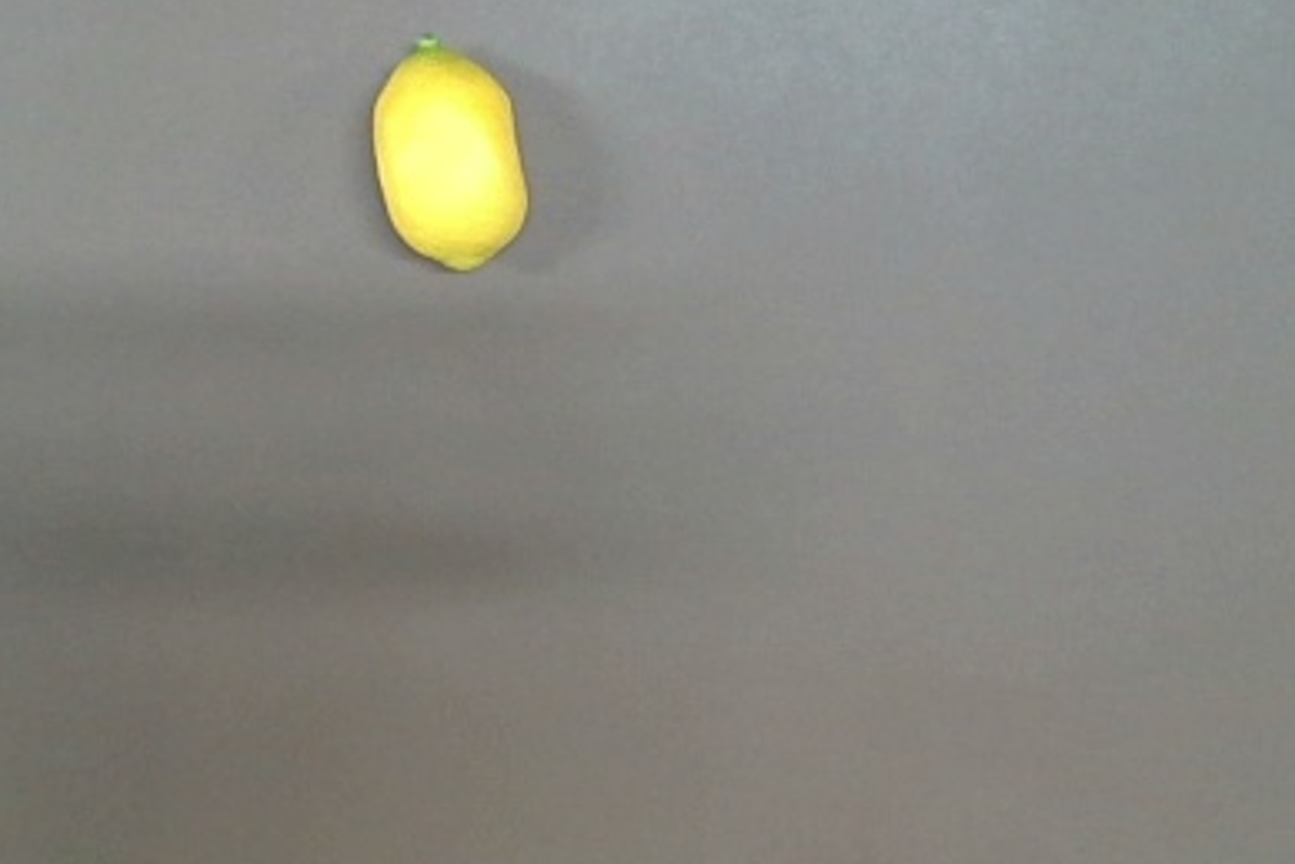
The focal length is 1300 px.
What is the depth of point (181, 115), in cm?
55.5
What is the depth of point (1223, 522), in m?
0.593
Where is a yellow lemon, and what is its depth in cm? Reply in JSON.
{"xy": [438, 128], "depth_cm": 49.3}
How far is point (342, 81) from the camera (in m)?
0.548
